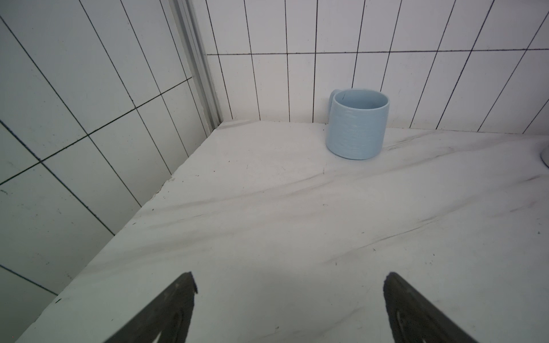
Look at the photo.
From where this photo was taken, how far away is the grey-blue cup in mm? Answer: 291 millimeters.
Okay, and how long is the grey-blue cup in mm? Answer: 128 millimeters.
